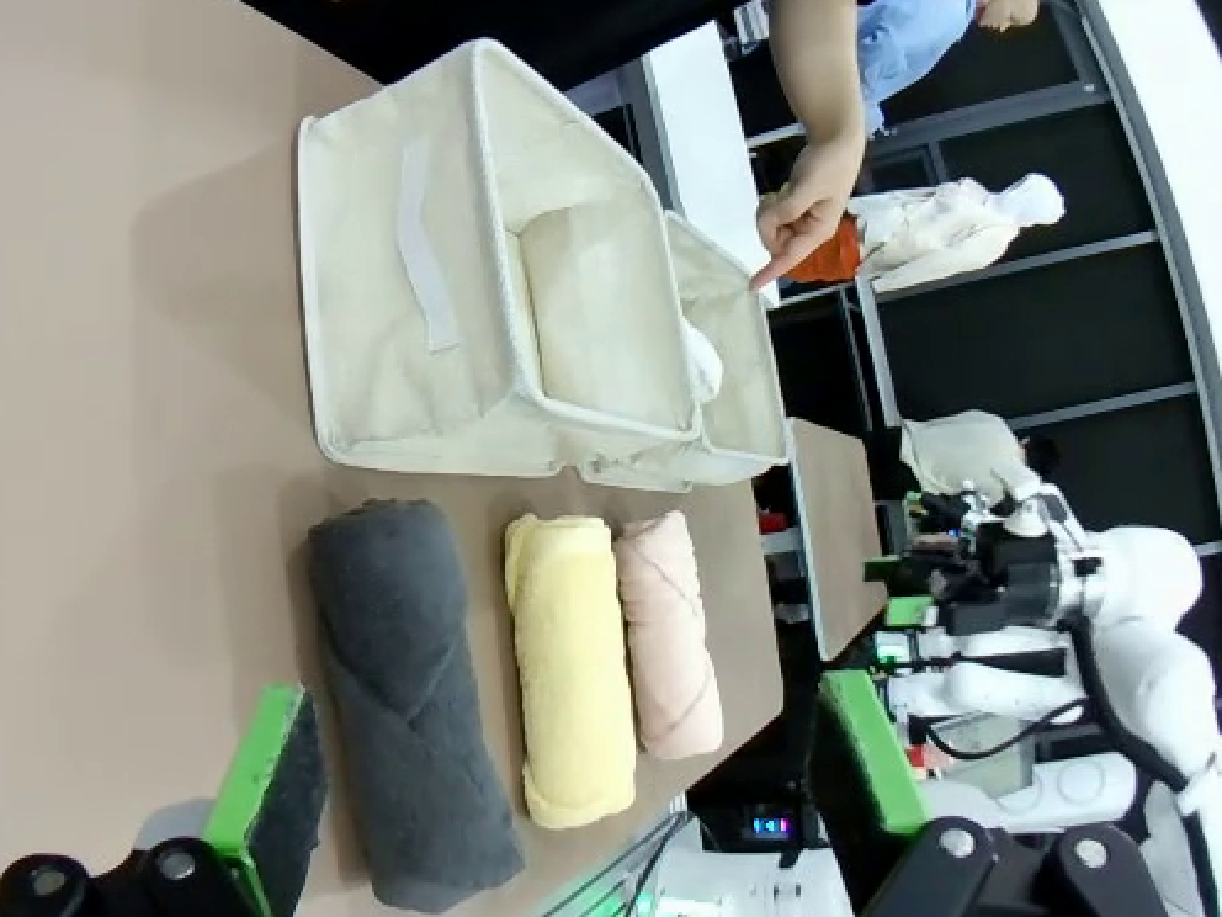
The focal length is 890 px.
Could a parallel gripper set to 40 mm close around the grey towel? No
